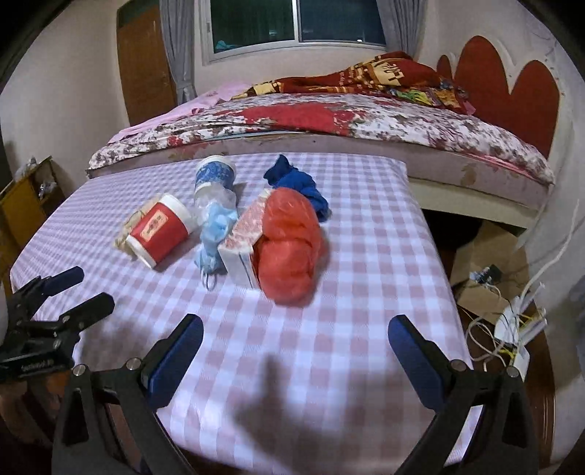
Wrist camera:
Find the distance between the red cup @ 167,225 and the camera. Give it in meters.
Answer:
The depth is 0.234 m.
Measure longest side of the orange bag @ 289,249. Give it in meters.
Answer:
Roughly 0.105 m at its longest.
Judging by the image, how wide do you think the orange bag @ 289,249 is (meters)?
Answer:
Close to 0.054 m.
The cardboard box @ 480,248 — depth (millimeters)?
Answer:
I'd estimate 671 mm.
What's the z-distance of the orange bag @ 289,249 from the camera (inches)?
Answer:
Looks like 7.1 in.
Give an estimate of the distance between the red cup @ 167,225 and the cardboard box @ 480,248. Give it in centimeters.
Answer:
~99.2 cm
